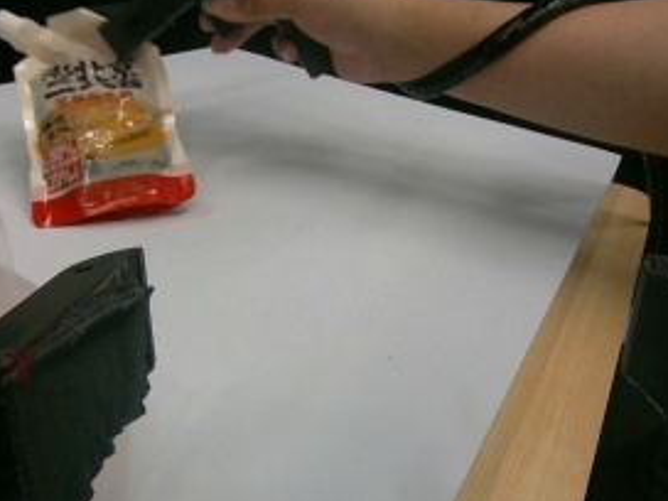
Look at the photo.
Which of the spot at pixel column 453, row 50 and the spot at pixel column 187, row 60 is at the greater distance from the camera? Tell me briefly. The spot at pixel column 187, row 60 is the more distant one.
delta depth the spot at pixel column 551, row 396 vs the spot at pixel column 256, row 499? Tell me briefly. Around 8.0 centimetres, I think.
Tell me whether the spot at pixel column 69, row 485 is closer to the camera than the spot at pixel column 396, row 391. yes
